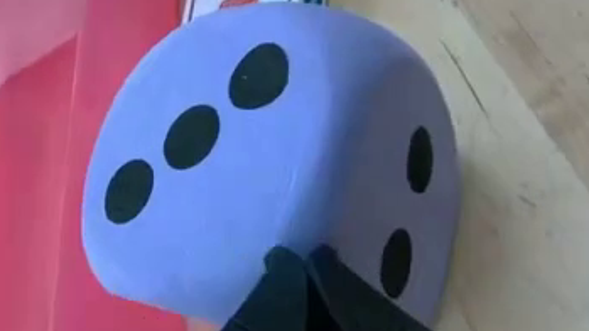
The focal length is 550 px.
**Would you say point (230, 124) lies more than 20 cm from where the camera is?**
no

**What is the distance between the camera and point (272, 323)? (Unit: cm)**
~7.3 cm

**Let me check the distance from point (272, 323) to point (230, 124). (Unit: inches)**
~2.3 in

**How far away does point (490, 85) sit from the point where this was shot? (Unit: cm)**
~17.5 cm

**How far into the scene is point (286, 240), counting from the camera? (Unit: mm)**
~105 mm

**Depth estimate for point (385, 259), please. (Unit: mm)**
~127 mm

